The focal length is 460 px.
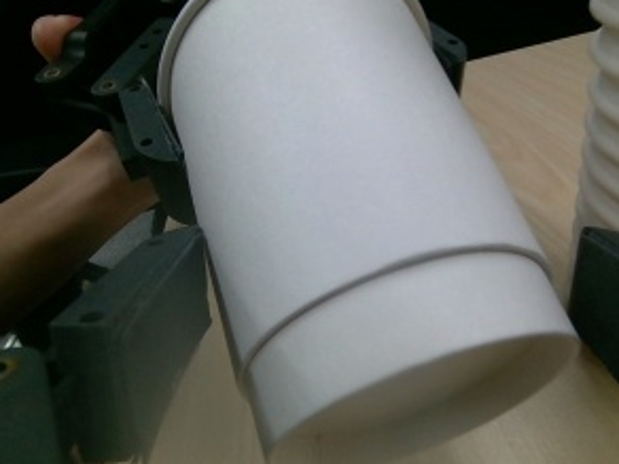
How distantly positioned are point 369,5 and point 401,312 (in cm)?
6.5

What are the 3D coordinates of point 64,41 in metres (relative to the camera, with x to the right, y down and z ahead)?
(-0.077, -0.061, 0.151)

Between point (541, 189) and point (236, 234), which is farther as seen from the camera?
point (541, 189)

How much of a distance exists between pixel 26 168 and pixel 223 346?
0.825 ft

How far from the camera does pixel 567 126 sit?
0.330 m

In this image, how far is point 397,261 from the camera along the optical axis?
0.068 metres

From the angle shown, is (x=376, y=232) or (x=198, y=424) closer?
(x=376, y=232)

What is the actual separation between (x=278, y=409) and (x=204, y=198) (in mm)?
45

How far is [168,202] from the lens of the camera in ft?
0.391

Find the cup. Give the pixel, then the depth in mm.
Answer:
(365, 212), 73 mm

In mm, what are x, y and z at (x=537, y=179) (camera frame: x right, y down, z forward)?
(145, -34, 281)

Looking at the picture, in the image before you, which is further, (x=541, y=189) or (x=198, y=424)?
(x=541, y=189)

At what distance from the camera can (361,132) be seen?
0.078 meters

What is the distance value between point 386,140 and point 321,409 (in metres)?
0.044

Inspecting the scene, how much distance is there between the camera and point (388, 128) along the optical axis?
0.078m

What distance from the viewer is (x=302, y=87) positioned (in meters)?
0.084

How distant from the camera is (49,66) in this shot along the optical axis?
149mm

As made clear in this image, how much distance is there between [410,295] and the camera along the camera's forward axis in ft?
0.219
